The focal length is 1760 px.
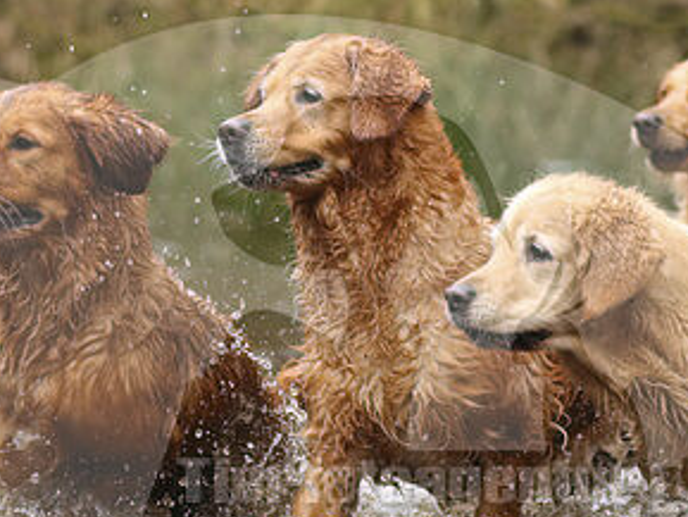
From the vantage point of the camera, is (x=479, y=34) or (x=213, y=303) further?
(x=479, y=34)

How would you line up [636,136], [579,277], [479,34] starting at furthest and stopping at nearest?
[479,34]
[636,136]
[579,277]

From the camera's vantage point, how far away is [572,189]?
4644 millimetres

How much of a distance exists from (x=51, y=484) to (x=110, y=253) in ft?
2.35

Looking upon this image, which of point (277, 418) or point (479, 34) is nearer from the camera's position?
point (277, 418)

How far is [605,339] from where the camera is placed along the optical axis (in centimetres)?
471

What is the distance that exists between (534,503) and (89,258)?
159cm

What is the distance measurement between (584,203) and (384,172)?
0.64 m

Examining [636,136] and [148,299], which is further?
[636,136]

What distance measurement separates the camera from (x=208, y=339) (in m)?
5.40

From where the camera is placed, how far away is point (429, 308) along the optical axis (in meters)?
5.00

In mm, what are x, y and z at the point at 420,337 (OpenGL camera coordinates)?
(216, -223, -4994)

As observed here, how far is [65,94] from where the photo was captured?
16.9 feet

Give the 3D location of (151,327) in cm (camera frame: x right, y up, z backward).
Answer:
(-57, -21, -525)

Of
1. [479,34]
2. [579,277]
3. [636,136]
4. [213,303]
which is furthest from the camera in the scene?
[479,34]

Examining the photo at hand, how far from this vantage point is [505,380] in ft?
16.4

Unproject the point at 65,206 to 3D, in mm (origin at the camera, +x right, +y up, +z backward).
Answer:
(-802, 150, -5095)

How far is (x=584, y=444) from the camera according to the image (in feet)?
17.4

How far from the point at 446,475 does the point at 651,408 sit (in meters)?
0.70

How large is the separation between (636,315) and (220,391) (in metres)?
1.39

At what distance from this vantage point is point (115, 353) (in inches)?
204

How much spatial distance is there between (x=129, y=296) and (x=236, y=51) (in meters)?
0.80

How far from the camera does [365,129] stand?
16.0 feet
